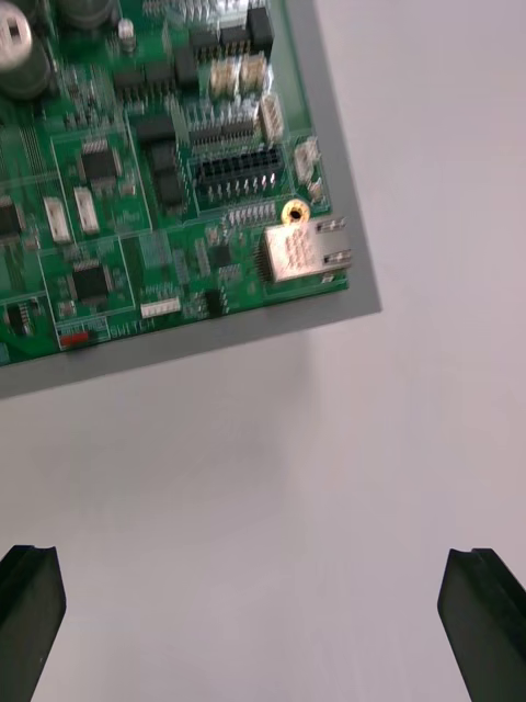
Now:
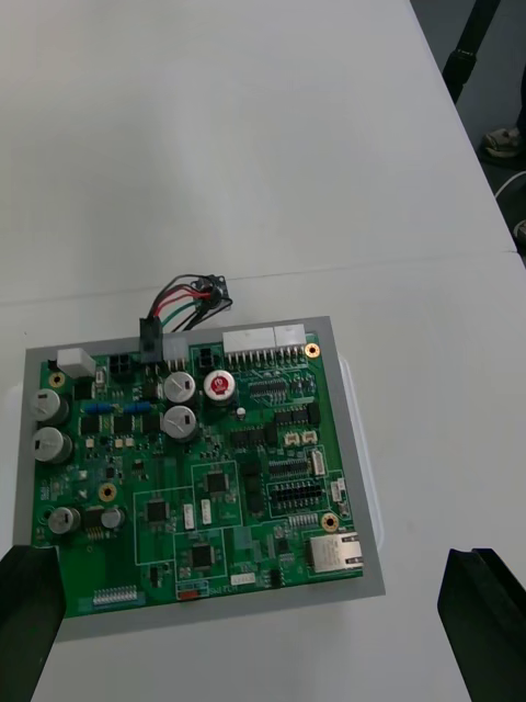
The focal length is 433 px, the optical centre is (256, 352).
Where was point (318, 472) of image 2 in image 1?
[272, 133]
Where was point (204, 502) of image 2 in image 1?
[81, 197]
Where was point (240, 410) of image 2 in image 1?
[125, 27]
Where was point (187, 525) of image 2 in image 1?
[57, 236]
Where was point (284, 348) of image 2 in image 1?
out of view
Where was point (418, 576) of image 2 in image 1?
[401, 326]
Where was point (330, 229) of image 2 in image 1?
out of view
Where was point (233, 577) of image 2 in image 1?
[147, 308]
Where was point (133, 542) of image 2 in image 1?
out of view
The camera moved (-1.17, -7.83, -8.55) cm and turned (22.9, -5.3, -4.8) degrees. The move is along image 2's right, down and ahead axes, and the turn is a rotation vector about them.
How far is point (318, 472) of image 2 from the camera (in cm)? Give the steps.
In image 1: (272, 133)
Lens distortion: small
Without the rotation = (272, 133) rotated by (-22.9, 5.3, 4.8) degrees = (319, 325)
Disparity in y = 325 - 472 = -147 px
Pixels from centre = 325 - 352 = -27 px
Depth = (focal length * move down - pixels from centre * move ahead) / disparity = (433 * (-7.83) - (-27) * (-8.55)) / (-147) = (-3390.39 - 230.85) / (-147) = -3621.24 / (-147) = 24.6 cm
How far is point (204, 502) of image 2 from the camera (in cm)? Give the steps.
In image 1: (81, 197)
Lens distortion: small
Without the rotation = (81, 197) rotated by (-22.9, 5.3, 4.8) degrees = (141, 367)
Disparity in y = 367 - 502 = -135 px
Pixels from centre = 367 - 352 = 15 px
Depth = (focal length * move down - pixels from centre * move ahead) / disparity = (433 * (-7.83) - 15 * (-8.55)) / (-135) = (-3390.39 - (-128.25)) / (-135) = -3262.14 / (-135) = 24.2 cm
